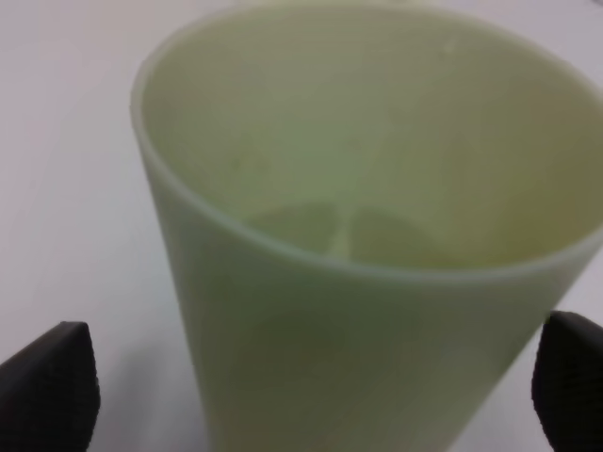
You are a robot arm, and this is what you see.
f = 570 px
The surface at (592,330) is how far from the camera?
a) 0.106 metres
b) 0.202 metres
a) 0.106 metres
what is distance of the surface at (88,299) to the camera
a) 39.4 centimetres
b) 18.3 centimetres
b) 18.3 centimetres
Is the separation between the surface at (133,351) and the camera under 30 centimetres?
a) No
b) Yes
b) Yes
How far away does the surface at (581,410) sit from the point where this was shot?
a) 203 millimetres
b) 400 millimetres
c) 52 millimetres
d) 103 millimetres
d) 103 millimetres
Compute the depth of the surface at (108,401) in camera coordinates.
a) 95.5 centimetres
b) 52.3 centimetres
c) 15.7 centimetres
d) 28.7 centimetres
c) 15.7 centimetres
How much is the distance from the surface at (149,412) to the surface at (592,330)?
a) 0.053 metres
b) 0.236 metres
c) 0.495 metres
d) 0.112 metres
d) 0.112 metres
